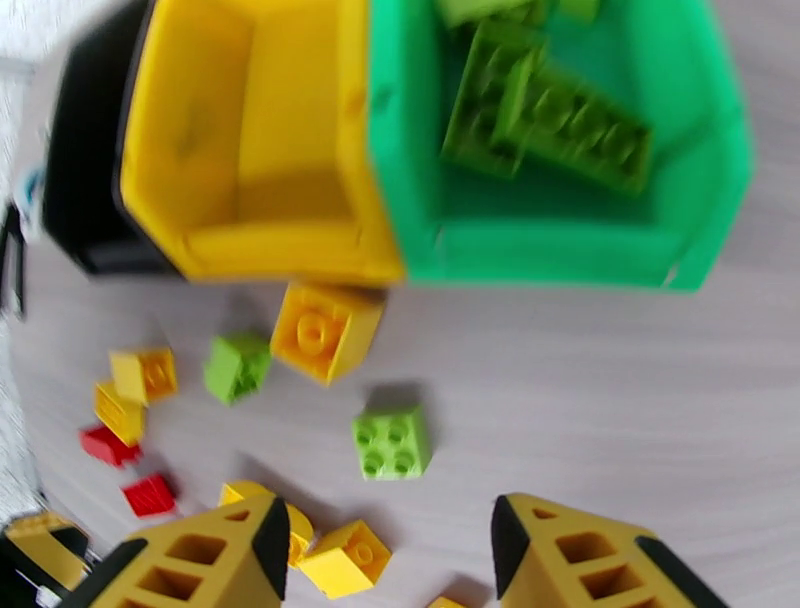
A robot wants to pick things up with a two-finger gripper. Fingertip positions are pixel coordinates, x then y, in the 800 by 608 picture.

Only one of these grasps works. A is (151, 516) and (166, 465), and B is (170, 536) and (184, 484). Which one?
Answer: A

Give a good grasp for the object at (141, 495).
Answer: [[152, 456], [162, 521]]

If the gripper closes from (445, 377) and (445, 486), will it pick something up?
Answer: No

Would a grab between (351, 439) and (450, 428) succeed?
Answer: Yes

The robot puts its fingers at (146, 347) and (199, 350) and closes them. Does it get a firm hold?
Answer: No

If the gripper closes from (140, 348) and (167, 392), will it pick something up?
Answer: No

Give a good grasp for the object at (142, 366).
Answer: [[125, 325], [188, 419]]

